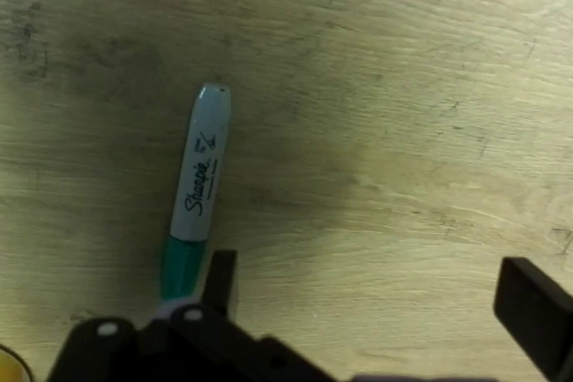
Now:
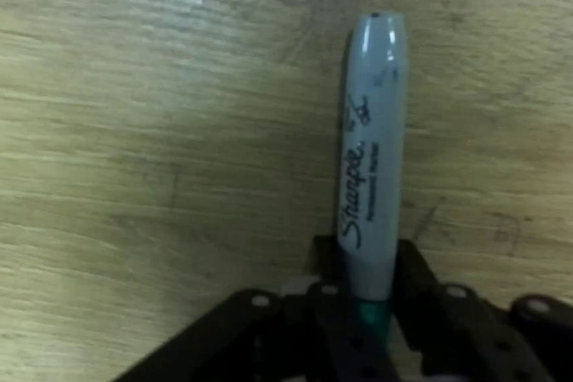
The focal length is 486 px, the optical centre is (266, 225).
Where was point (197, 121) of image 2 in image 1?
[49, 137]
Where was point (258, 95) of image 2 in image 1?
[91, 121]
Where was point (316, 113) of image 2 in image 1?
[130, 132]
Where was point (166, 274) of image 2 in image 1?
[36, 231]
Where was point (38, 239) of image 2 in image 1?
out of view
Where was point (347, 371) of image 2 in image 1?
on the gripper
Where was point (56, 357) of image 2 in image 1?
out of view
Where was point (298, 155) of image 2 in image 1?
[121, 157]
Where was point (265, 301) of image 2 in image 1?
on the gripper
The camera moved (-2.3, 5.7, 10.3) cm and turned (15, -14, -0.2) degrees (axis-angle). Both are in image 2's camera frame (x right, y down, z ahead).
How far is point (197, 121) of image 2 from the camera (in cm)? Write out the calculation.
Match in image 1: (49, 137)
Lens distortion: small
Corrected for the turn = (49, 137) rotated by (-15, 14, 0.2) degrees = (182, 267)
Parallax in y = 267 - 121 = 146 px
Pixels from centre = 267 - 225 = 42 px
Depth = (focal length * move down - pixels from centre * move ahead) / parallax = (486 * 5.7 - 42 * 10.3) / 146 = (2770.2 - 432.6) / 146 = 2337.6 / 146 = 16.0 cm
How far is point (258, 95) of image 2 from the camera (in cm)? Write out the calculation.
Match in image 1: (91, 121)
Lens distortion: small
Corrected for the turn = (91, 121) rotated by (-15, 14, 0.2) degrees = (219, 252)
Parallax in y = 252 - 95 = 157 px
Pixels from centre = 252 - 225 = 27 px
Depth = (focal length * move down - pixels from centre * move ahead) / parallax = (486 * 5.7 - 27 * 10.3) / 157 = (2770.2 - 278.1) / 157 = 2492.1 / 157 = 15.9 cm
